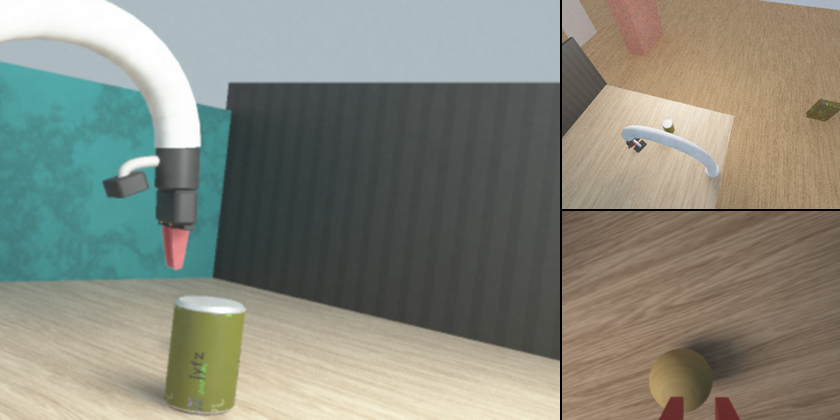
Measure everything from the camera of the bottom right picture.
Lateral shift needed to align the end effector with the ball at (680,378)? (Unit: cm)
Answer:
left: 1.4 centimeters
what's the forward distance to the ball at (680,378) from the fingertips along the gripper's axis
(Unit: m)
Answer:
about 0.064 meters
